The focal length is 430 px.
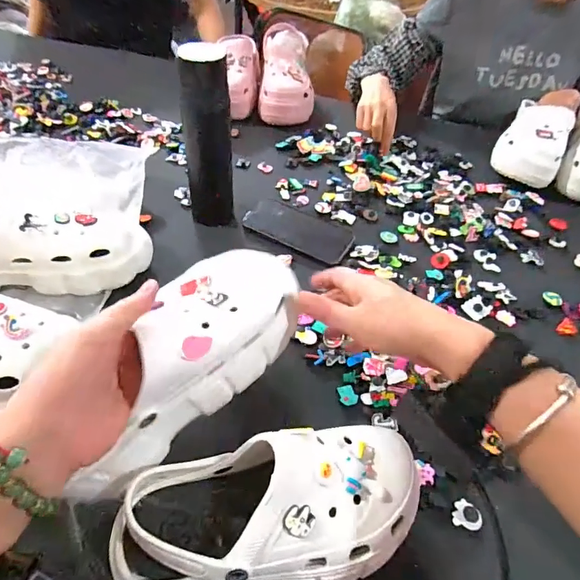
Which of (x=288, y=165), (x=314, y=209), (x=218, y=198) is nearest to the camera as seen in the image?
(x=218, y=198)

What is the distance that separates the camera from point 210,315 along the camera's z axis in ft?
1.082

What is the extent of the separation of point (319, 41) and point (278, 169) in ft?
3.281

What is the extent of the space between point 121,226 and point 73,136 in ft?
1.181

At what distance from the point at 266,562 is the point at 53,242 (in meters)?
0.397

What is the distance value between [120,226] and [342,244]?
0.305 meters

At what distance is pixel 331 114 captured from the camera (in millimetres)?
908

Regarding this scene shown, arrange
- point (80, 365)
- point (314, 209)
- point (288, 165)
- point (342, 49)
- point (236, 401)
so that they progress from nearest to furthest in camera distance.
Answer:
point (80, 365) < point (236, 401) < point (314, 209) < point (288, 165) < point (342, 49)

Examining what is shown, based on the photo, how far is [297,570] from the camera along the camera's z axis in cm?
31.3

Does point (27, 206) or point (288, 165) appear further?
point (288, 165)

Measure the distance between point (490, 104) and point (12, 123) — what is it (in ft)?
3.158

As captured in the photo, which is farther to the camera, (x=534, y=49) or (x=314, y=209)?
(x=534, y=49)

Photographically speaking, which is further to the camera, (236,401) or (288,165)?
(288,165)

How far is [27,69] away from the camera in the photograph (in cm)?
90.4

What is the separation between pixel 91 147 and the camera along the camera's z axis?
66.3cm

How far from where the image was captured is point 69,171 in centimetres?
61.0

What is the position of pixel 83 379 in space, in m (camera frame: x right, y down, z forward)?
(-0.128, 0.056, 0.264)

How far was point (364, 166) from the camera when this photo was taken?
2.525 feet

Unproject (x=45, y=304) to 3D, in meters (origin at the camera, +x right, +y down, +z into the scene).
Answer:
(-0.297, 0.017, 0.519)

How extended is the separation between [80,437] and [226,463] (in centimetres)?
11.3

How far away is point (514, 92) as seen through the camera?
90.2cm

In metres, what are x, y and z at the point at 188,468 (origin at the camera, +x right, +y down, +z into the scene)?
(-0.079, 0.139, 0.333)

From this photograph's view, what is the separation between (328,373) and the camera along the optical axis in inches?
19.28
